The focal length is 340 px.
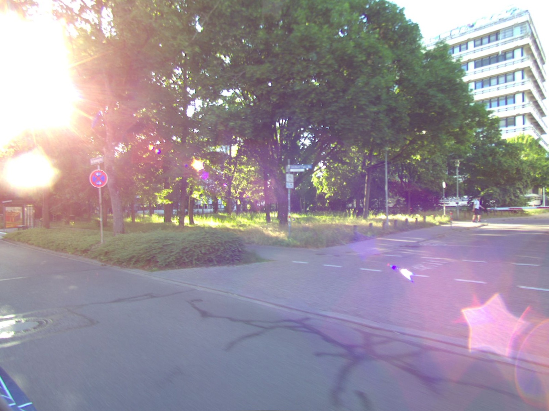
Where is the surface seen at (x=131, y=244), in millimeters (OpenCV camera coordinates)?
(-4133, 1099, 9851)

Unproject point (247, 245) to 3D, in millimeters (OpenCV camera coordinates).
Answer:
(-788, 1119, 9769)

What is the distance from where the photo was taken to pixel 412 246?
11.8 m

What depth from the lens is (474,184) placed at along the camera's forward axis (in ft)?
128

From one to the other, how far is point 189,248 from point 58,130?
8.37 metres

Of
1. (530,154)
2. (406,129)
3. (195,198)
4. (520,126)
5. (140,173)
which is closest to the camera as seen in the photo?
(406,129)

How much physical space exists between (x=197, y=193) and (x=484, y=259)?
19515 millimetres

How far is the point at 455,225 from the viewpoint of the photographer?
19619mm

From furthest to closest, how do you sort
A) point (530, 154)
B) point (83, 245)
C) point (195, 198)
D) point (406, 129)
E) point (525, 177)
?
point (530, 154) > point (525, 177) > point (195, 198) > point (406, 129) > point (83, 245)

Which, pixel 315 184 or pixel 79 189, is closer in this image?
pixel 79 189

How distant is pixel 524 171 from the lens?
3240cm

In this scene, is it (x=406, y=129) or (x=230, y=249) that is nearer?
(x=230, y=249)

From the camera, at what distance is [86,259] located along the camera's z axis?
11.3 meters

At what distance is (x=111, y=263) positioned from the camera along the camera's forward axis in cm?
1008

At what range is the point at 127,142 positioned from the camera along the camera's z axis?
16273 millimetres

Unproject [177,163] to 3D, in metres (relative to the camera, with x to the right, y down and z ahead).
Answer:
(-5.11, -2.11, 17.84)

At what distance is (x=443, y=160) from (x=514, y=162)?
9.27 m

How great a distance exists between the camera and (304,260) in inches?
373

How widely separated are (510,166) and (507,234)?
21750 millimetres

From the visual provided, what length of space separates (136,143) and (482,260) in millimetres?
14762

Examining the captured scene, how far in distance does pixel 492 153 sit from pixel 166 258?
33.1 m

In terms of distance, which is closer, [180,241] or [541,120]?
[180,241]

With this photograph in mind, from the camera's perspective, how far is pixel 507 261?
26.3 ft
